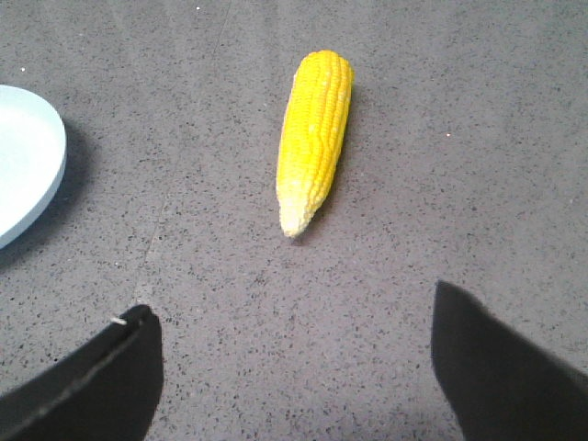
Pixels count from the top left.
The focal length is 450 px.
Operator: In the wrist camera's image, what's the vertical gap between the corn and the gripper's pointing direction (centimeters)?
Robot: 2.1cm up.
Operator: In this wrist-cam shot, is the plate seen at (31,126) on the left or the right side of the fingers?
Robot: Left.
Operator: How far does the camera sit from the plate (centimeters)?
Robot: Approx. 40.2cm.
